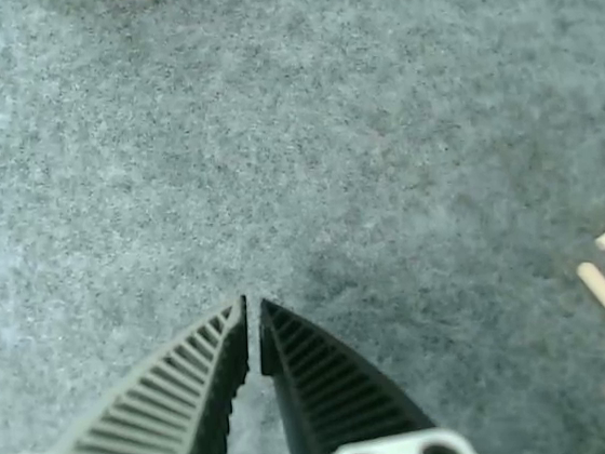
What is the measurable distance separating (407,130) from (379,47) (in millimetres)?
34

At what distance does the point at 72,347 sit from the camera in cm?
17.1

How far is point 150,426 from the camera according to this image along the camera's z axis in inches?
3.26

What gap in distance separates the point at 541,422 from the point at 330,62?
143mm

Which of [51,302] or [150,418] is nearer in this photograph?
[150,418]

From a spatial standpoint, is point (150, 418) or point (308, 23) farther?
point (308, 23)

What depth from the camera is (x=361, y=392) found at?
0.09 meters

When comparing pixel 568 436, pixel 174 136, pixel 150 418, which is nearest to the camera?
pixel 150 418

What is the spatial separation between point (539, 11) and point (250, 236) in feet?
0.44

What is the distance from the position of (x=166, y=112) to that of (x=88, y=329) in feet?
0.28

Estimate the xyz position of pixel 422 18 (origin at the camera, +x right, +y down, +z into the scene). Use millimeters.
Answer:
(45, -78, 184)

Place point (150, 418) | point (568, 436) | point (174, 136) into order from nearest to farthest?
1. point (150, 418)
2. point (568, 436)
3. point (174, 136)

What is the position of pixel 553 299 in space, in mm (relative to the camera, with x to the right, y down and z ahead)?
(83, 24, 162)

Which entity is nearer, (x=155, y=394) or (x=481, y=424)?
(x=155, y=394)

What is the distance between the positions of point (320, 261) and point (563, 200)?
85 millimetres

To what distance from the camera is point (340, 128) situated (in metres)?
0.18

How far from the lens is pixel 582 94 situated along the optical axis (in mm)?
174

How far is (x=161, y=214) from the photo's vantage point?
0.18 m

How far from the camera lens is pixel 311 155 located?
177 mm

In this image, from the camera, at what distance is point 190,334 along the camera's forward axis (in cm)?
10.9

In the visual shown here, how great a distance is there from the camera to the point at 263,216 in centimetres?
17.4

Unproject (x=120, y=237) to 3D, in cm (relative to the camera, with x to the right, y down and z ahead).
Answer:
(-6.6, 0.4, 17.7)

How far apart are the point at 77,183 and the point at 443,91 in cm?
13.9
